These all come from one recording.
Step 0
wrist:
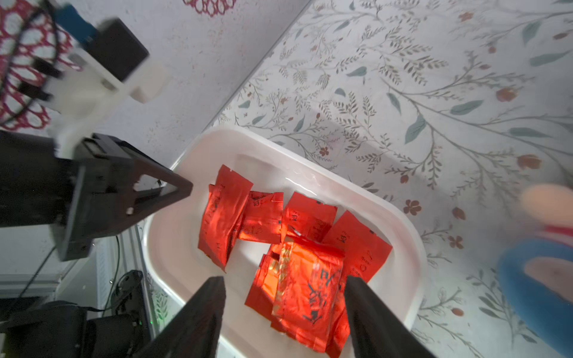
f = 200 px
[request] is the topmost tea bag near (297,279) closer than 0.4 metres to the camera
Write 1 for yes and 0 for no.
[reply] 1
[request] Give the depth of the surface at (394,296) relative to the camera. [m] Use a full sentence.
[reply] The z-distance from the camera to the surface at (394,296) is 0.178 metres.
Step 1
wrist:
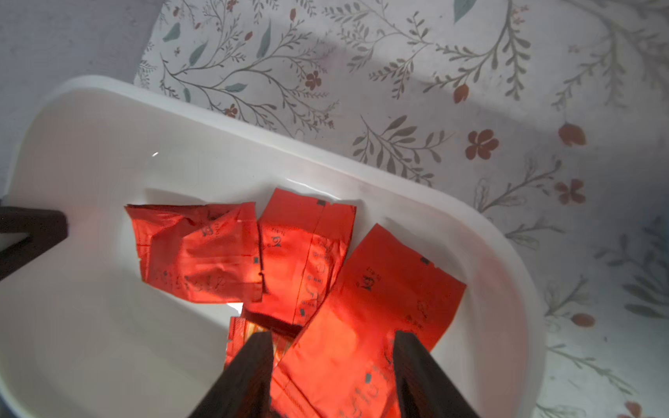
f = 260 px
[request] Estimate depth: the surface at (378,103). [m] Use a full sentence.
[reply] The camera is separated from the surface at (378,103) by 0.178 metres.
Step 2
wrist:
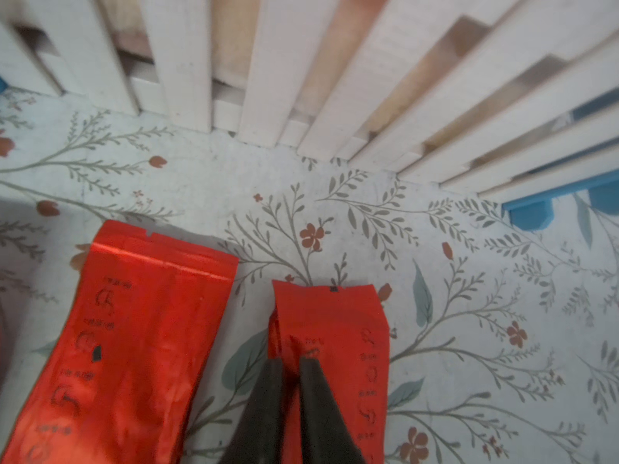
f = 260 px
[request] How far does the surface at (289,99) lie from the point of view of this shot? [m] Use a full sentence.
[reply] The photo places the surface at (289,99) at a depth of 0.099 metres.
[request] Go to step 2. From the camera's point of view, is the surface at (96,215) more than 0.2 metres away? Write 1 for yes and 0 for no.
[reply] 0
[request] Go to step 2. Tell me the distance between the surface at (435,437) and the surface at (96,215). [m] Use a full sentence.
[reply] The distance separating the surface at (435,437) and the surface at (96,215) is roughly 0.184 metres.
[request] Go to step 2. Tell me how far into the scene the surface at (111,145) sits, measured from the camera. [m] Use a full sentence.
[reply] The surface at (111,145) has a depth from the camera of 0.108 metres.
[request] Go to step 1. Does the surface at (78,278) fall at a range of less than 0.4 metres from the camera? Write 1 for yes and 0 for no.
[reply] 1
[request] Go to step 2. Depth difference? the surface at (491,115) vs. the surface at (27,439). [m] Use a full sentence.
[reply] Depth-wise, the surface at (491,115) exceeds the surface at (27,439) by 0.034 metres.
